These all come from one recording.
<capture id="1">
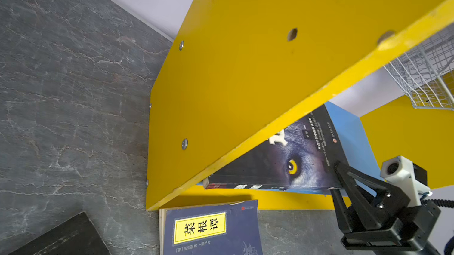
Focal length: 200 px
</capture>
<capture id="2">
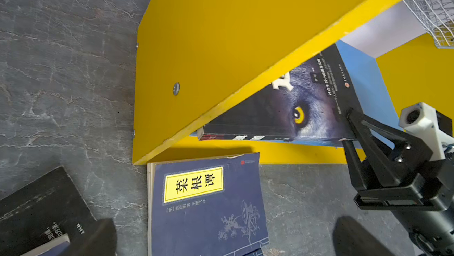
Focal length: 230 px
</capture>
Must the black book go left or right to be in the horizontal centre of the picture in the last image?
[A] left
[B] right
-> [B]
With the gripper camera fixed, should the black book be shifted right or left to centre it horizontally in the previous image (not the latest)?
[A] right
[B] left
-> [A]
